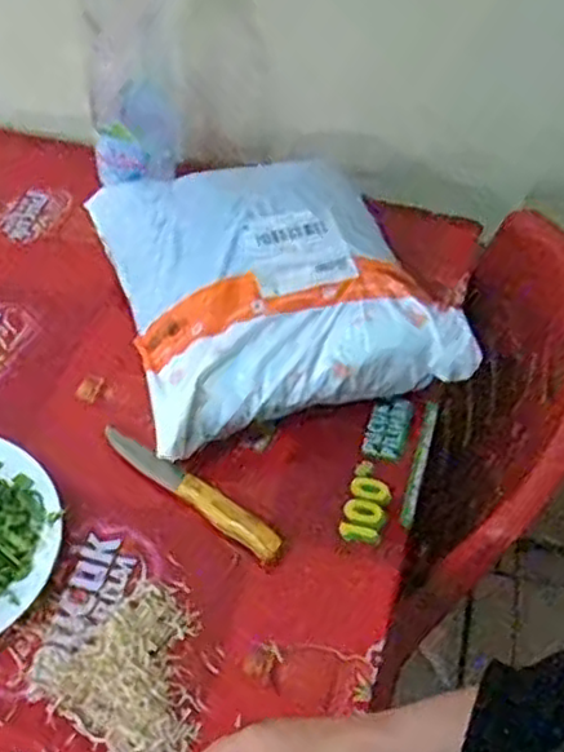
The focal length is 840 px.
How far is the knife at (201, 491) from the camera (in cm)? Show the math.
Opposite edges: (105, 427), (280, 555)
Physical size across the view ≈ 18.8 cm
Size in pixels = √((280 - 105)² + (555 - 427)²) = 217 px
Depth = focal length · physical size / size in pixels = 840 · 18.8 / 217 = 72.8 cm
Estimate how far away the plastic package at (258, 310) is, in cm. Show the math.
Opposite edges: (152, 426), (474, 335)
Physical size across the view ≈ 30.7 cm
Size in pixels = √((474 - 152)² + (426 - 335)²) = 335 px
Depth = focal length · physical size / size in pixels = 840 · 30.7 / 335 = 77.0 cm
